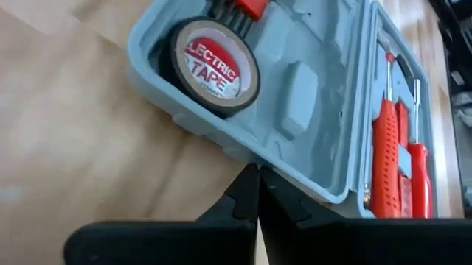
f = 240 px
The straight-line distance between the gripper tips and the matt grey-blue moulded plastic case at (300, 132) is 0.037 meters.
The end effector reaches the black tape roll at (215, 74) with its fingertips after moving 0.019 meters to the left, 0.045 meters up and 0.005 meters forward.
Right now, the red screwdriver at (422, 191) is 0.143 meters from the gripper tips.
